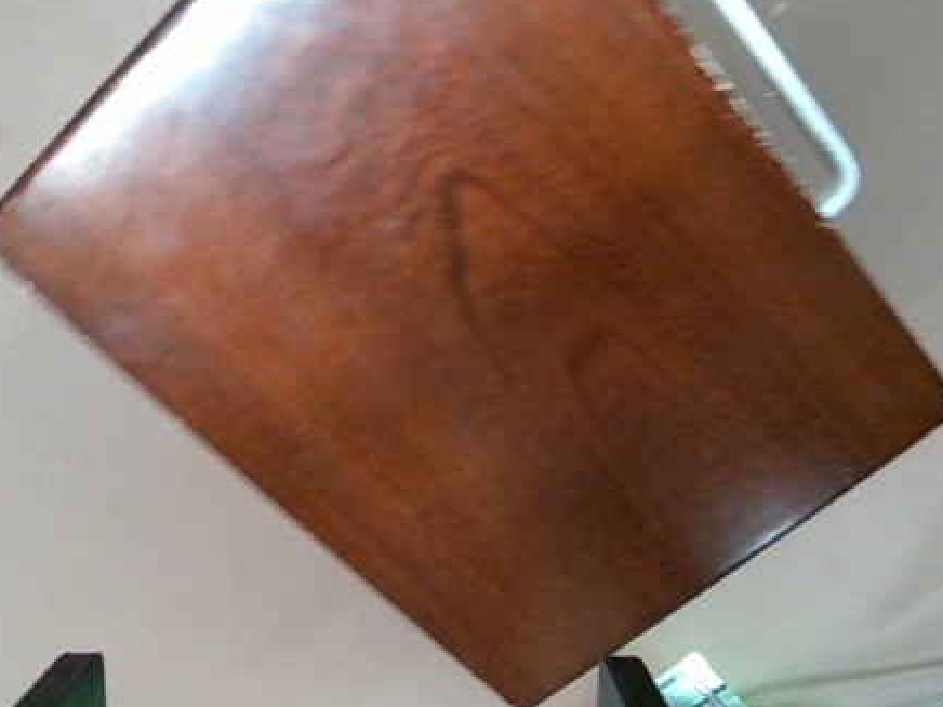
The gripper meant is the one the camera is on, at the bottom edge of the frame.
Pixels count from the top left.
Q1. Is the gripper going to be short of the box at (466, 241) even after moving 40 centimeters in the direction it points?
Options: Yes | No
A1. No

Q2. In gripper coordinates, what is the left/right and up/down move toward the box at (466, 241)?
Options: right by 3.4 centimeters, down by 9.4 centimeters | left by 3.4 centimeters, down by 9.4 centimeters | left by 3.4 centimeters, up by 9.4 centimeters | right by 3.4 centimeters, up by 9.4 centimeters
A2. right by 3.4 centimeters, up by 9.4 centimeters

